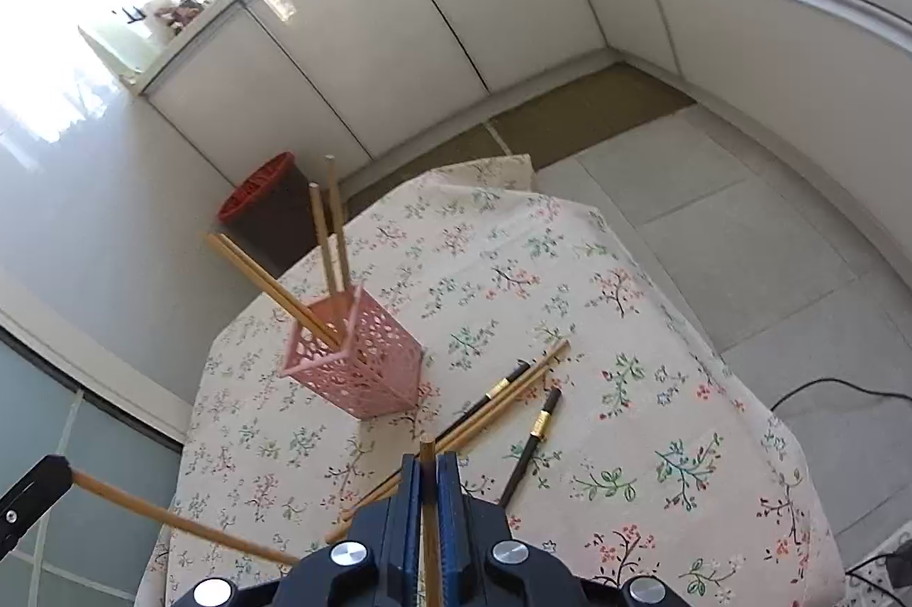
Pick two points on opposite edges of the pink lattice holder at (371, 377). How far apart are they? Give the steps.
Real size: about 9.6 cm
Edge pixels: (332, 403), (385, 310)
Size in the image = sqrt((385 - 332)^2 + (403 - 310)^2) = 107 px
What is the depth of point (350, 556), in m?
0.078
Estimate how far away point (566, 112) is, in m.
1.008
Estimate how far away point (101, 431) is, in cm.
49.1
